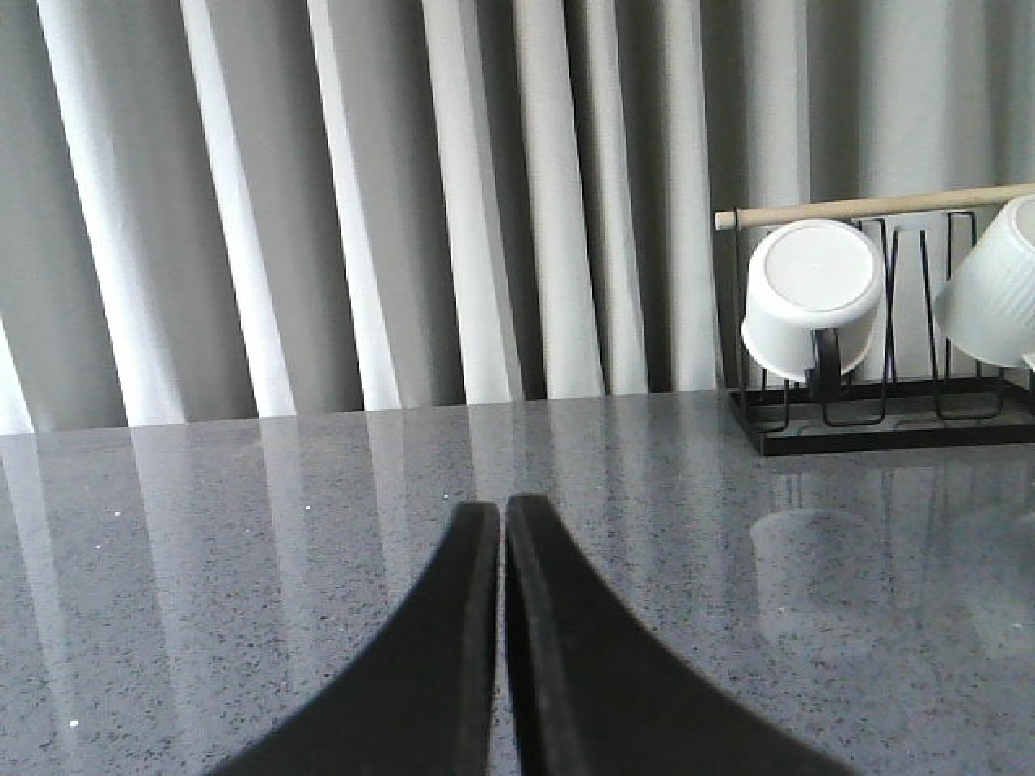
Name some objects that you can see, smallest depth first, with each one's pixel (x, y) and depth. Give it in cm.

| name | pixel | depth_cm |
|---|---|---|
| white mug | [815, 285] | 54.4 |
| white mug | [987, 307] | 56.3 |
| black dish rack | [963, 401] | 65.4 |
| white curtain | [211, 209] | 84.8 |

